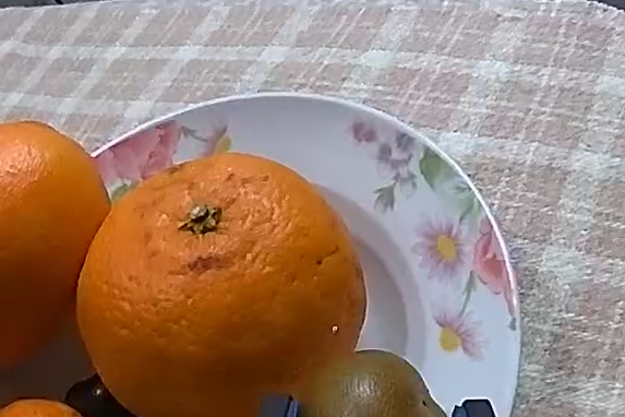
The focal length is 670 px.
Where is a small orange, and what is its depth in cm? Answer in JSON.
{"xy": [220, 284], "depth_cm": 14.1}
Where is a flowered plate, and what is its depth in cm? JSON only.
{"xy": [439, 274], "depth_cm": 17.0}
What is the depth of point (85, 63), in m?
0.319
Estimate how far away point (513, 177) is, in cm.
21.3
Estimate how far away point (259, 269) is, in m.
0.144
